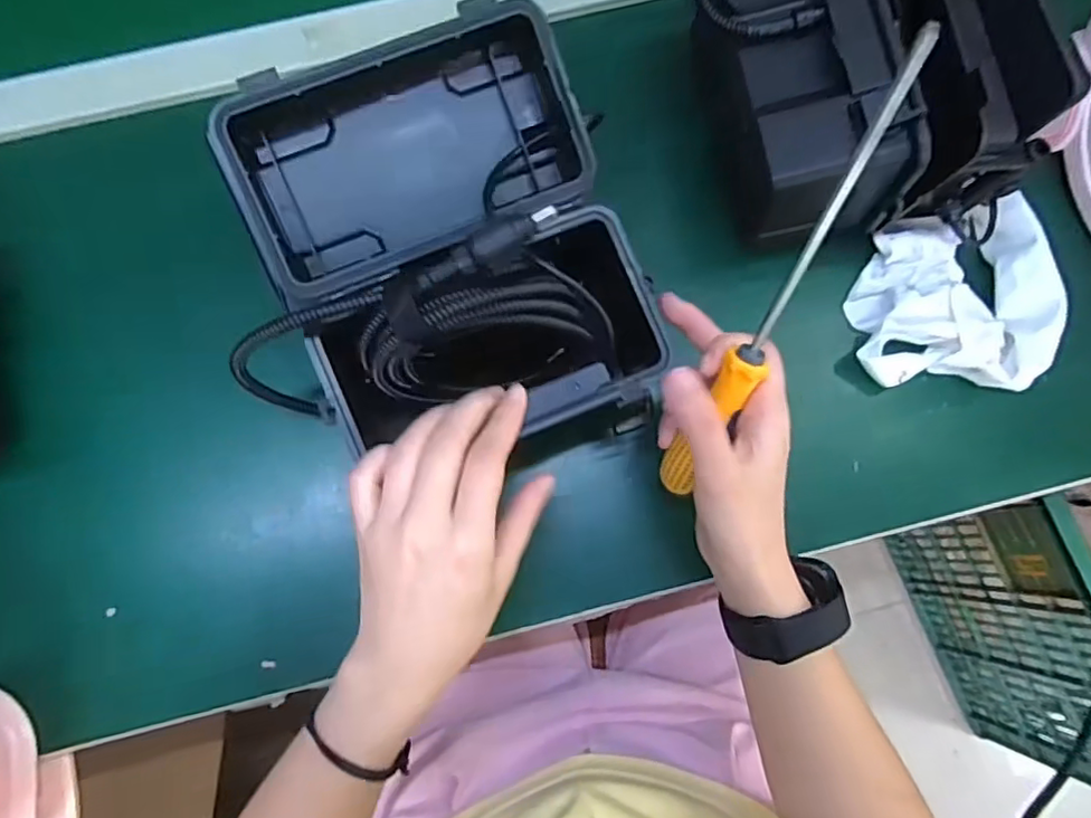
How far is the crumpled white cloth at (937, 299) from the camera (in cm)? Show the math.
Opposite edges: (843, 302), (1067, 302)
Physical size ≈ 14.5 cm
Size in the image = 1067 - 843 = 224 px
Focal length ≈ 660 px
Distance from the camera = focal length · physical size / size in the image = 660 · 14.5 / 224 = 42.7 cm
